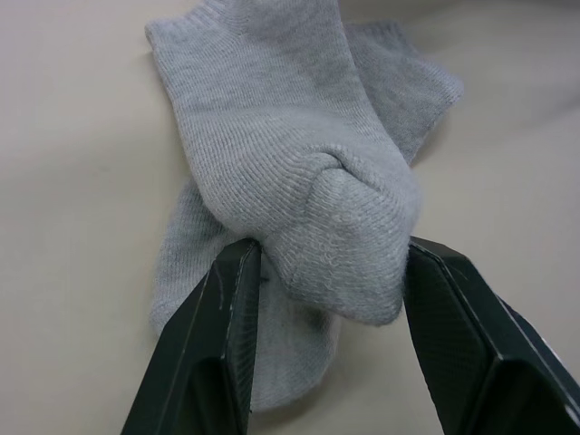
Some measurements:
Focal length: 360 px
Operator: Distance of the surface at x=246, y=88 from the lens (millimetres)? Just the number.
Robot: 138
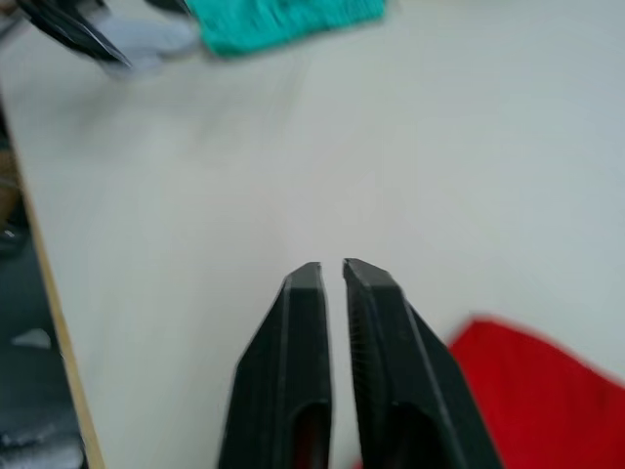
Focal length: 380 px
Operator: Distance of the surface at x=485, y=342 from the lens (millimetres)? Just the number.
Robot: 192
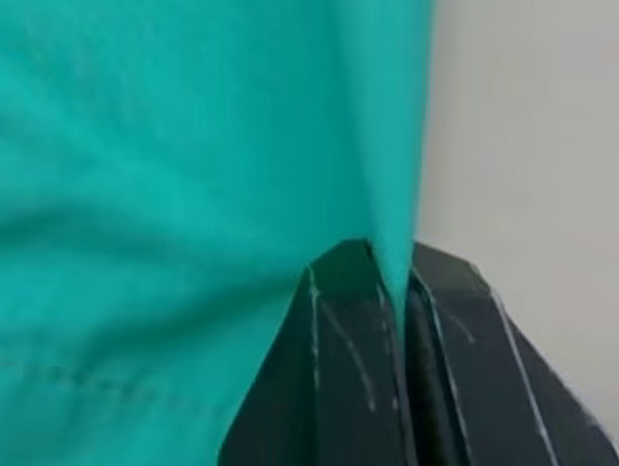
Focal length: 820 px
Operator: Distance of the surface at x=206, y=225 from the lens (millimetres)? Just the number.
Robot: 103
